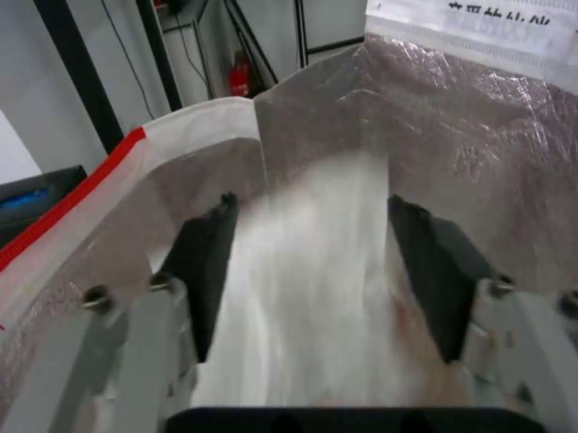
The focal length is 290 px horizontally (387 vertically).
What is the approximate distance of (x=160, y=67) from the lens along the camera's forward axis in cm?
119.3

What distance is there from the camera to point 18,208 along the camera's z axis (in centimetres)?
58.4

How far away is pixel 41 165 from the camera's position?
64.5 centimetres

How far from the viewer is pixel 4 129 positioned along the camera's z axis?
22.95 inches

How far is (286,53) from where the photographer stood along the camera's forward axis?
8.945 feet

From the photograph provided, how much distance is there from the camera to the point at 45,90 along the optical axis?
26.38 inches

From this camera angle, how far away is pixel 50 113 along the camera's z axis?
67.7 centimetres

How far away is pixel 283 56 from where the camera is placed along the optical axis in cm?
273.5
